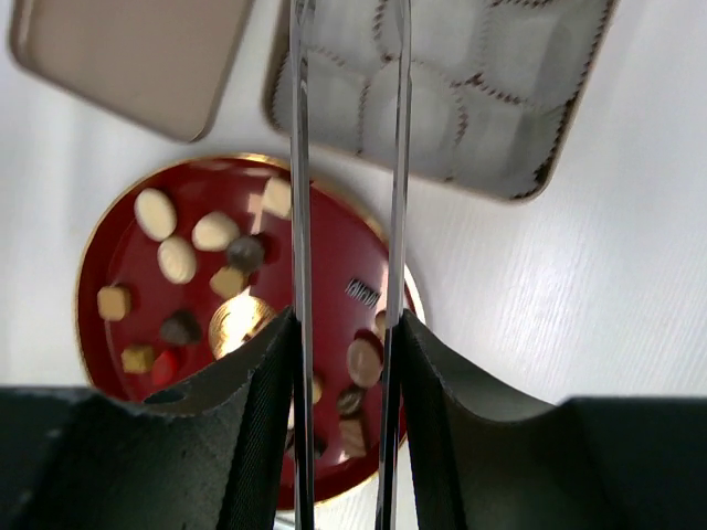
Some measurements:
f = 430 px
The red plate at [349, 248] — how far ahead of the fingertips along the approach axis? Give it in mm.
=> About 140 mm.
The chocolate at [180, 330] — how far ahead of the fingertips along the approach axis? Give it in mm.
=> About 106 mm.
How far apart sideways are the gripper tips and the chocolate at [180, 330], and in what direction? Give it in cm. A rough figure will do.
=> For the chocolate at [180, 330]: 14 cm left.
